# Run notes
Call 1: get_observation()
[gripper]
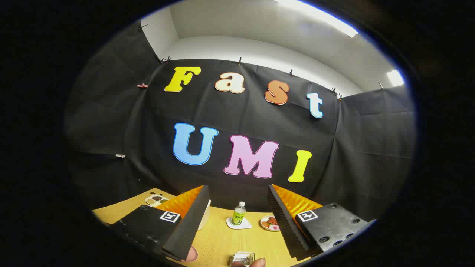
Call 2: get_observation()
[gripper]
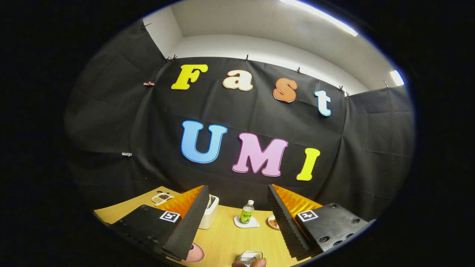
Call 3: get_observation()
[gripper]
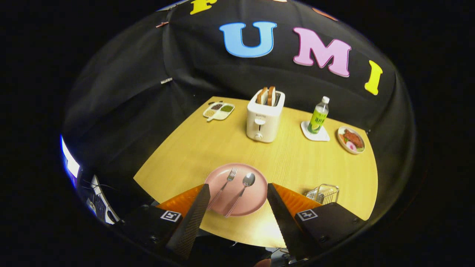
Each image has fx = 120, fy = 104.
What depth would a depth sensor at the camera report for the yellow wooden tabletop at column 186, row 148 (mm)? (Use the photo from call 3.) 500 millimetres
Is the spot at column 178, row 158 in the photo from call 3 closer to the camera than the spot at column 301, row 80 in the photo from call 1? yes
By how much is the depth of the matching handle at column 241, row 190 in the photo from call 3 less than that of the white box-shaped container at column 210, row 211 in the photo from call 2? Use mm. 96 millimetres
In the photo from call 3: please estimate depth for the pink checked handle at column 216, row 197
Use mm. 333 millimetres
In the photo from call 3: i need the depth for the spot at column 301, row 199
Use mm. 93 millimetres
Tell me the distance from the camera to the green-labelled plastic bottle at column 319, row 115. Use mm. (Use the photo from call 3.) 434 millimetres
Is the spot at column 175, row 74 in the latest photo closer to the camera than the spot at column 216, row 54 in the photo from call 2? yes
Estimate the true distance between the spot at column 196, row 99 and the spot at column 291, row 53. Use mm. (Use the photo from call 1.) 1239 millimetres
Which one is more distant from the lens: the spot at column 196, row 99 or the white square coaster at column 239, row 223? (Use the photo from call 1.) the spot at column 196, row 99
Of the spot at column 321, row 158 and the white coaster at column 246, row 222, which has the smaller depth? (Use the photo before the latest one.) the white coaster at column 246, row 222
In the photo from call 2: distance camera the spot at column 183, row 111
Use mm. 816 millimetres
